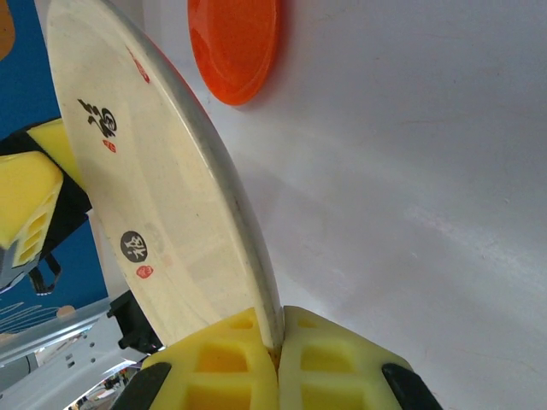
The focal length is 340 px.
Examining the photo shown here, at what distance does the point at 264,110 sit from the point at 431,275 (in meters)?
0.202

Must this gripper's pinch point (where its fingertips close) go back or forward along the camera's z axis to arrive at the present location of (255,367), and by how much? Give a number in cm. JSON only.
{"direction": "back", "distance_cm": 3.2}

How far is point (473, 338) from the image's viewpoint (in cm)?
20.9

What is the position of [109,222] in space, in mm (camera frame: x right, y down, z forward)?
(-88, 10, 182)

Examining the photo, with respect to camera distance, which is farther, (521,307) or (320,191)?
(320,191)

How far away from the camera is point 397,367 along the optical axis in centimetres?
6.1

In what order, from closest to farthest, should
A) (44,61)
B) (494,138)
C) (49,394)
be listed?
1. (494,138)
2. (49,394)
3. (44,61)

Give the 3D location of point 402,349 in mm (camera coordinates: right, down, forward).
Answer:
(101, 112, 259)

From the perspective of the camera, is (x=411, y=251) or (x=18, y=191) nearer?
(x=18, y=191)

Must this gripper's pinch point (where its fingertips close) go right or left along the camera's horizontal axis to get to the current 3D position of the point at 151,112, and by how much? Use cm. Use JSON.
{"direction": "left", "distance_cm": 4.4}

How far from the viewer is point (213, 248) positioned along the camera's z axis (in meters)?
0.137

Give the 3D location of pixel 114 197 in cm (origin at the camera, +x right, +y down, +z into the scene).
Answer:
(-8.2, -0.4, 17.5)

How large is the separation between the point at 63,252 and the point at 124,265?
0.579m

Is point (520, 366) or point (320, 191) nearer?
point (520, 366)

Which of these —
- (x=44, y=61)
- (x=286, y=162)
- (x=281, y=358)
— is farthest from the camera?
(x=44, y=61)

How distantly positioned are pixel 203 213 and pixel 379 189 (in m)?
0.148

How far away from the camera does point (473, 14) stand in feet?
0.537

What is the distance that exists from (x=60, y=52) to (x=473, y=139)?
0.196 meters

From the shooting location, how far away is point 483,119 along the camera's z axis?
17.2 centimetres

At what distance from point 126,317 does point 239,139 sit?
26.8 cm

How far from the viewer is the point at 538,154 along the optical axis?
158mm

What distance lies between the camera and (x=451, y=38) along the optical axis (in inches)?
6.84

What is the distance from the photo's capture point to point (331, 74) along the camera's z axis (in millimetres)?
244

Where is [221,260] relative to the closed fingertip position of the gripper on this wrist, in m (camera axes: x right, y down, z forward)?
(-0.022, -0.011, 0.041)

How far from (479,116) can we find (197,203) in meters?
0.151

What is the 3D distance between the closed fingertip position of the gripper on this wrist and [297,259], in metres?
0.248

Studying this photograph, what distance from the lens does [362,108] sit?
230mm
